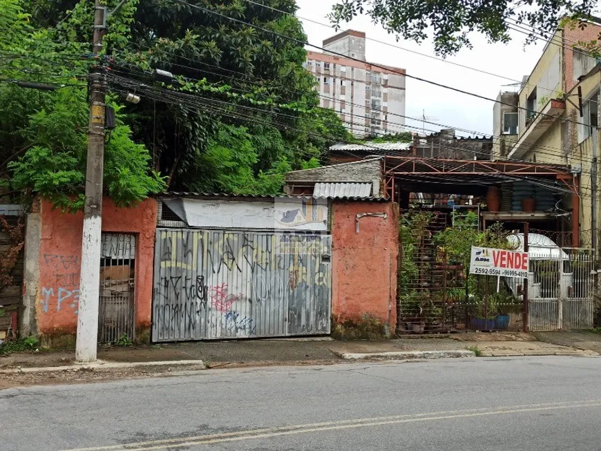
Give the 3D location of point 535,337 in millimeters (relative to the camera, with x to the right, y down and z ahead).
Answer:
(5928, 2820, 15125)

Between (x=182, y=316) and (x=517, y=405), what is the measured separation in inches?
271

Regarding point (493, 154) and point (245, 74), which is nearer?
point (245, 74)

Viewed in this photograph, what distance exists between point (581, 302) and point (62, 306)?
13356 millimetres

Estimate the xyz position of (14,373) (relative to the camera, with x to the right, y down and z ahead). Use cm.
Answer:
(-435, 226, 914)

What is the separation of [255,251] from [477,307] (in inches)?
243

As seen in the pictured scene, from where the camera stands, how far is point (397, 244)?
13875mm

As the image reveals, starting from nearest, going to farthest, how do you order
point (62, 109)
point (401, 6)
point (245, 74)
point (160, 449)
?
1. point (160, 449)
2. point (401, 6)
3. point (62, 109)
4. point (245, 74)

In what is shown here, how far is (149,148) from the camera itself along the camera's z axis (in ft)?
56.0

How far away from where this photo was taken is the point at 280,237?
12961 millimetres

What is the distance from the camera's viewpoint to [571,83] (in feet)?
78.9

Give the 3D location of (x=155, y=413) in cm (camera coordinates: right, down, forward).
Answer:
(-162, 210, 670)

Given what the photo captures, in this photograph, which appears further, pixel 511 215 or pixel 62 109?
pixel 511 215

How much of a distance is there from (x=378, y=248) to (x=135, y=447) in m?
8.78

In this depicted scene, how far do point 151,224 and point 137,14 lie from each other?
830cm

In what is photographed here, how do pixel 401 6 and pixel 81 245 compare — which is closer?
pixel 401 6

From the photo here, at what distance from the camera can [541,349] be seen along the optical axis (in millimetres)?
13547

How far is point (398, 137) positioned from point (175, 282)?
32.9 metres

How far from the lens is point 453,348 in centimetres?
1289

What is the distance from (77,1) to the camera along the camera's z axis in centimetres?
1642

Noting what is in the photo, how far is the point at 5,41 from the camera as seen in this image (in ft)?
36.6

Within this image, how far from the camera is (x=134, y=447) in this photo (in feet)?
17.8

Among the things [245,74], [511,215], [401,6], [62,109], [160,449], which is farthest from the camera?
[511,215]
